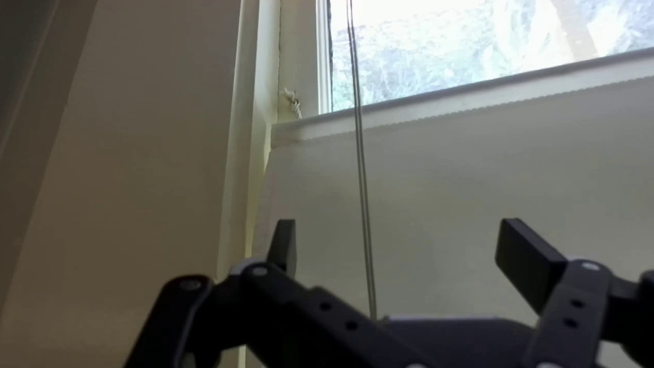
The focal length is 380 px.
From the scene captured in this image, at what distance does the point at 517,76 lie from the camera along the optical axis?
247mm

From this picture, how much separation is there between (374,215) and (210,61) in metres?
0.172

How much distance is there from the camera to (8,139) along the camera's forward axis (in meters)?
0.331

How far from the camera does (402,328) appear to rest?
3.60 inches

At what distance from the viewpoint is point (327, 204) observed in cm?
23.6

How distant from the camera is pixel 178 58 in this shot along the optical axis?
29.5cm

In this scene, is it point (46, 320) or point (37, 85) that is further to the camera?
point (37, 85)

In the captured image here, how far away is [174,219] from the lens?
235 millimetres

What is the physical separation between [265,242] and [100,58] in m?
0.229

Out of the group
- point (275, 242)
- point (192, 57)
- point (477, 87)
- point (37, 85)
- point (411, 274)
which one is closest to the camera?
point (275, 242)

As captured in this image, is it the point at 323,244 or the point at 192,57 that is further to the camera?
the point at 192,57

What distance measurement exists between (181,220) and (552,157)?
0.221m

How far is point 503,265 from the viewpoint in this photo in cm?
15.6

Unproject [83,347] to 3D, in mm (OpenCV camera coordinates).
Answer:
(-137, 93, 213)

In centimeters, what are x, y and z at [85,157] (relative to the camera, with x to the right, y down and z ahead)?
(-17.6, -1.9, 27.6)

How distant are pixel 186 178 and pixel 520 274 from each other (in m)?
0.198

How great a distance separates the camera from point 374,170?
239 millimetres

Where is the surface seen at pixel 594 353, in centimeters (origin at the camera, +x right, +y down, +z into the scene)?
(5.2, 3.3, 7.4)

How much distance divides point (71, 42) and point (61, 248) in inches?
8.71

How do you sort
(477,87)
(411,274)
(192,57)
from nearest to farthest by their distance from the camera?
1. (411,274)
2. (477,87)
3. (192,57)

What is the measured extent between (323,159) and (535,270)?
0.151 metres

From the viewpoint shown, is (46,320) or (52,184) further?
(52,184)

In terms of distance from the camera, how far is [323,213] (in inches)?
9.18
